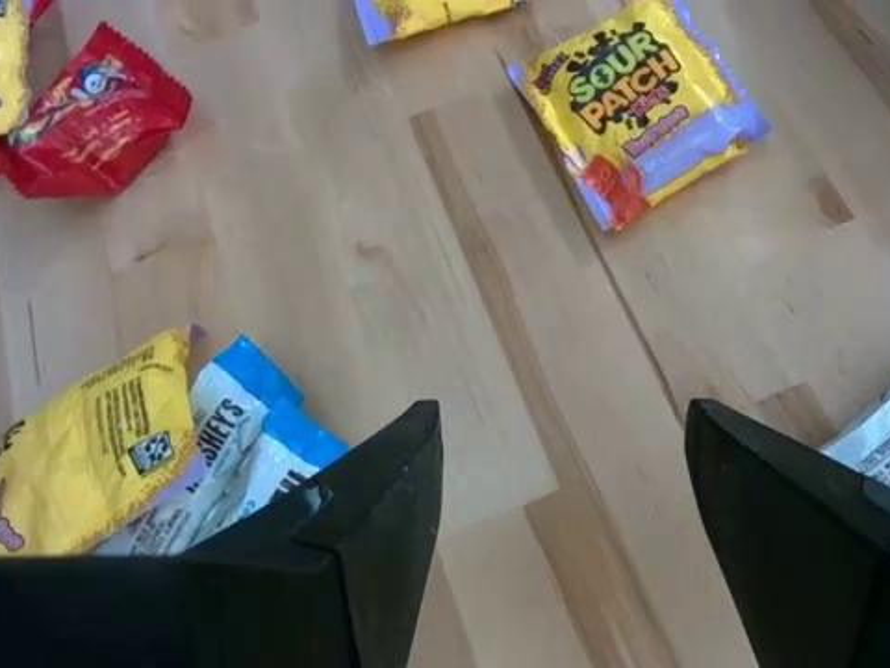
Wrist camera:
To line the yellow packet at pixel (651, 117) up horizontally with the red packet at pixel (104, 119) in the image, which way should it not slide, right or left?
right

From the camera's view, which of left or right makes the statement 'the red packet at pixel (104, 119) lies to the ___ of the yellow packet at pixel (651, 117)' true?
left

